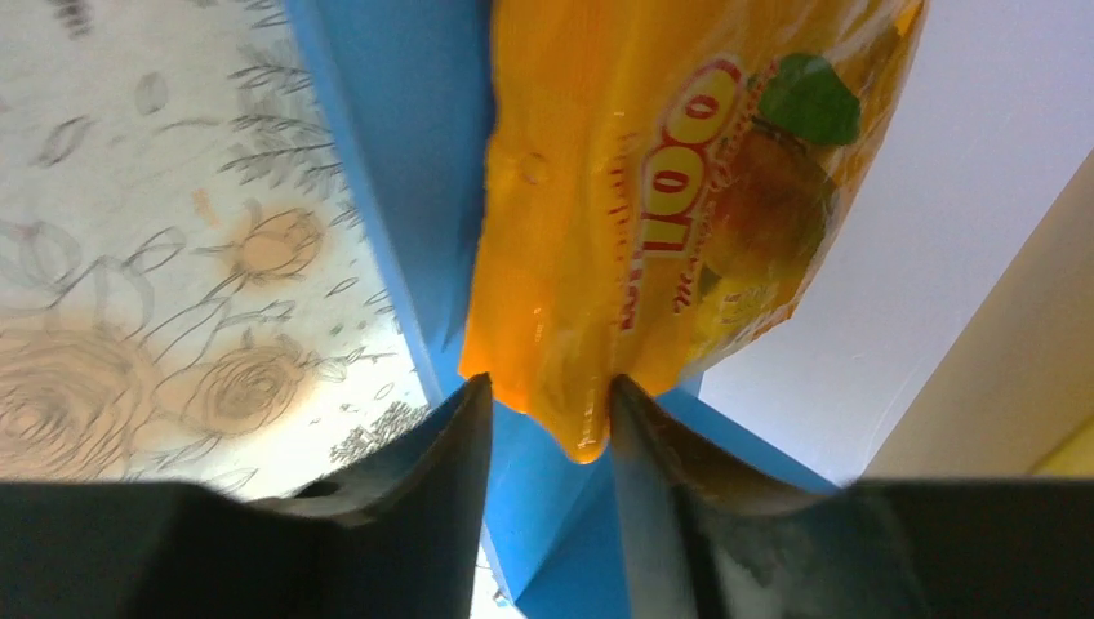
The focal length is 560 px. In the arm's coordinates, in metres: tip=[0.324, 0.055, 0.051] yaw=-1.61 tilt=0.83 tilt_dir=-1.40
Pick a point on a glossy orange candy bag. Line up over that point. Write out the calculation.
Glossy orange candy bag: pixel (619, 194)
Spot straight below the gripper: (549, 384)
Error right in the picture ≈ 0.013 m
Error up in the picture ≈ 0.055 m
Picture right, in the arm's axes = (cos(yaw), sin(yaw)) = (cos(-1.61), sin(-1.61)) = (-0.039, -0.999)
Picture up, in the arm's axes = (-sin(yaw), cos(yaw)) = (0.999, -0.039)
Move = error right × picture right + error up × picture up = 0.013 × (-0.039, -0.999) + 0.055 × (0.999, -0.039) = (0.054, -0.015) m
Target = tip + move = (0.324, 0.055) + (0.054, -0.015) = (0.378, 0.040) m
Distance to move = √(0.054² + (-0.015)²) = 0.056 m
Lined up already (within 0.02 m)? 0.056 ≥ 0.02, so no
